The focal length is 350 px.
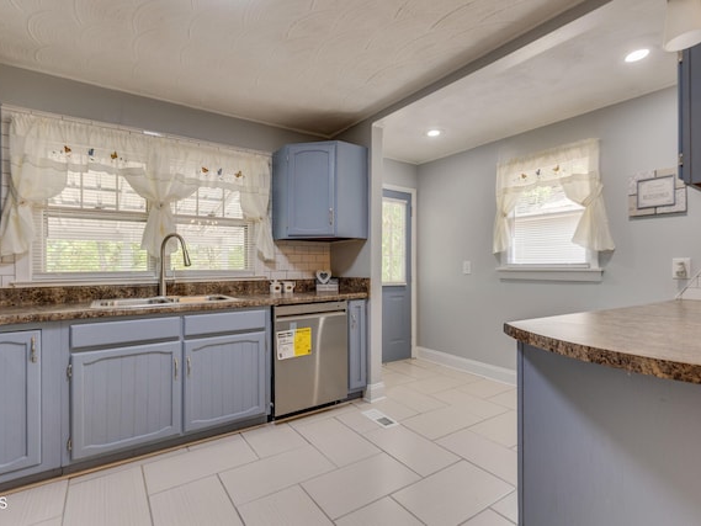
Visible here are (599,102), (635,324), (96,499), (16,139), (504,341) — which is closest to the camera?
(635,324)

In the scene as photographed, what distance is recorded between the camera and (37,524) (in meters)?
1.54

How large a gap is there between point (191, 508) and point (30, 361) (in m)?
1.12

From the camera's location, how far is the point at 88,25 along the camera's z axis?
5.99ft

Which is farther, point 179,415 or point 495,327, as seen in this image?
point 495,327

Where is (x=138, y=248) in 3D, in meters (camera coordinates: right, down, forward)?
(-1.59, -0.11, 2.60)

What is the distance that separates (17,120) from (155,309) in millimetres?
1485

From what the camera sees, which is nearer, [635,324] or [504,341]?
[635,324]

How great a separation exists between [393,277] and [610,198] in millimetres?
2188

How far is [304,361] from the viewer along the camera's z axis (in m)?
2.69

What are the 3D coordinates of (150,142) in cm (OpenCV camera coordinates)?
(-150, -90, 259)

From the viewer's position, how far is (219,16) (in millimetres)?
1791

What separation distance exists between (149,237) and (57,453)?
1.41 metres

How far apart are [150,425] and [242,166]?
2023 mm

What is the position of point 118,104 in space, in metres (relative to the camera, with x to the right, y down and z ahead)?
(-1.68, -1.15, 2.50)

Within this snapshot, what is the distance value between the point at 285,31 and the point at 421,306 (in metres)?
3.28

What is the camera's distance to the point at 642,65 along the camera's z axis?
2.31m

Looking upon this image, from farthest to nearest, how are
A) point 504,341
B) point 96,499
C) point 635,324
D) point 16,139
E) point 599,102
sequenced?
1. point 504,341
2. point 599,102
3. point 16,139
4. point 96,499
5. point 635,324

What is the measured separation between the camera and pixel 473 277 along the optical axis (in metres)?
3.81

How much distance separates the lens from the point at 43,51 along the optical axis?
2033 millimetres

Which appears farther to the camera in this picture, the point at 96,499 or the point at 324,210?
the point at 324,210

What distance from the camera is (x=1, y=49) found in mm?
2009

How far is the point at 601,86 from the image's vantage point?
2.58 meters
